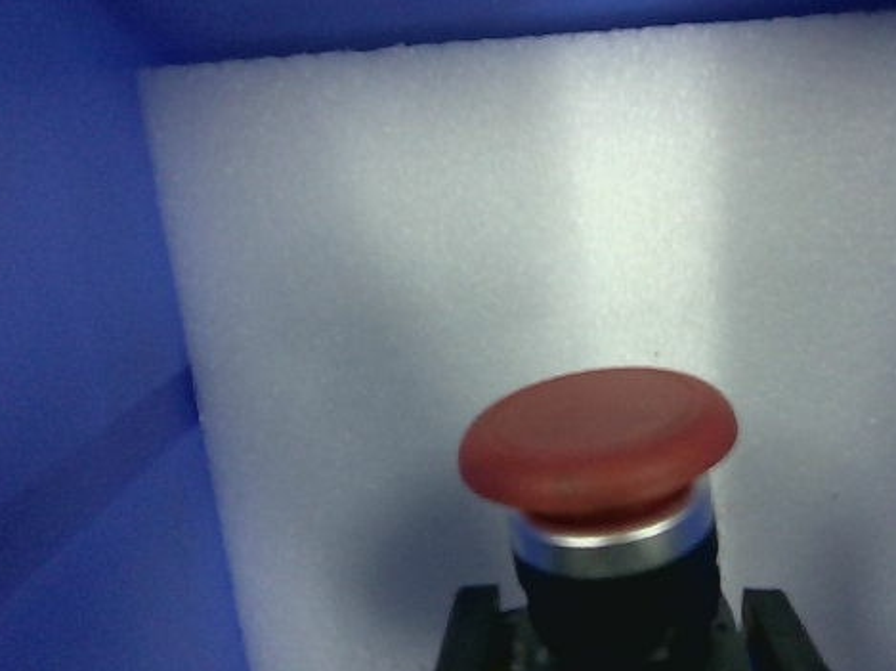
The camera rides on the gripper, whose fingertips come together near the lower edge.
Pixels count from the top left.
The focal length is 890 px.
Tell me how the hand must move, in its own frame, to be at the red-capped button. Answer in m. Reply in plain English.
0.004 meters left, 0.042 meters up and 0.024 meters back in the gripper frame.
